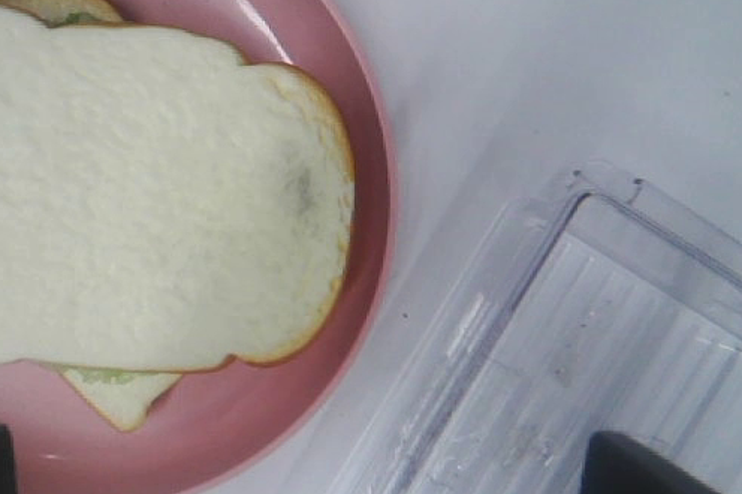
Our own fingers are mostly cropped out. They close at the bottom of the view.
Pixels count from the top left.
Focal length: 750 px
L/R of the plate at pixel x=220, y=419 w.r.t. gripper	left
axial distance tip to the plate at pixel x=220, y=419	0.14 m
